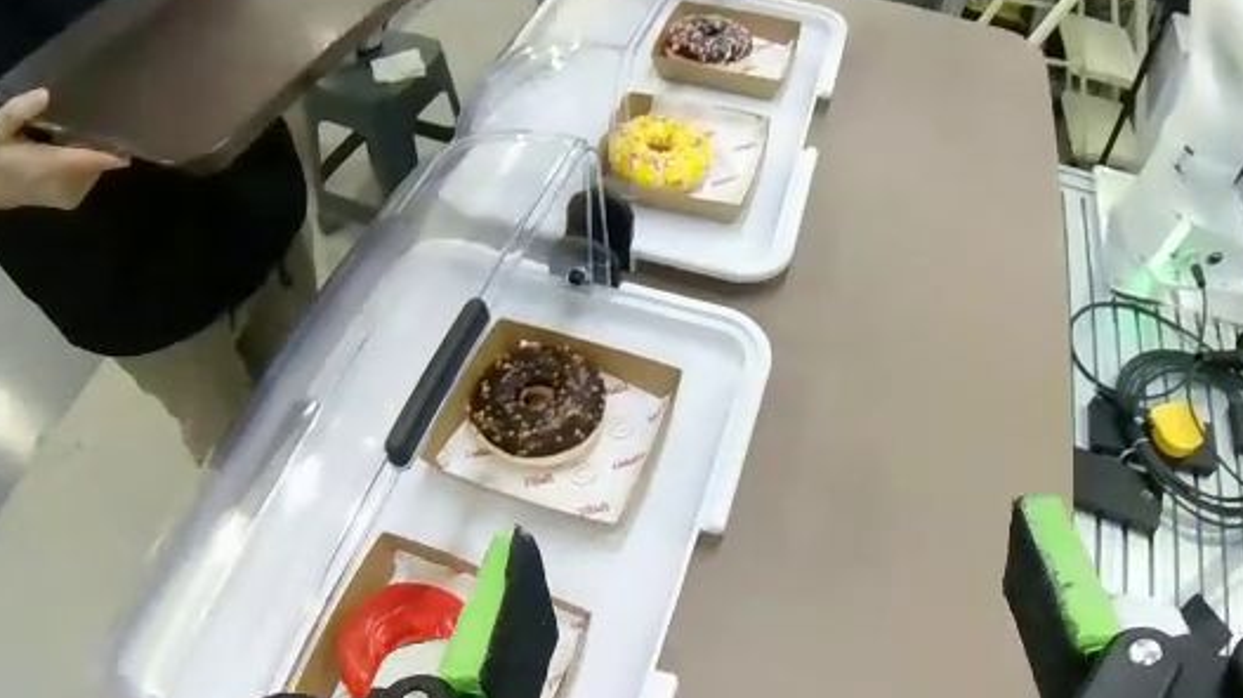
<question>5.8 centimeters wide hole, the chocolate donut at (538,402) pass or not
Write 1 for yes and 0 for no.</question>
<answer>0</answer>
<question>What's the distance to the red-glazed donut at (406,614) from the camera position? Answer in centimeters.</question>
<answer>45.2</answer>
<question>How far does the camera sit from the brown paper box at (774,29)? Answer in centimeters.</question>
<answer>94.3</answer>
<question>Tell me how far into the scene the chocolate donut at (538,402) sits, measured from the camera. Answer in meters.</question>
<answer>0.567</answer>
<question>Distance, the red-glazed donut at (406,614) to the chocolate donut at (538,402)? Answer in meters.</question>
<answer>0.172</answer>
